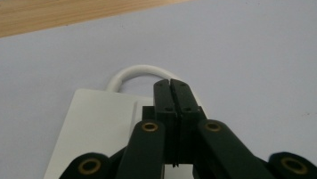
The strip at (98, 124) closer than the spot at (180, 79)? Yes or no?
Yes

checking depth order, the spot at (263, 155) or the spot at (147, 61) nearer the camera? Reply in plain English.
It's the spot at (263, 155).

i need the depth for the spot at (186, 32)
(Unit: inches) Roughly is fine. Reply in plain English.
Looks like 8 in.

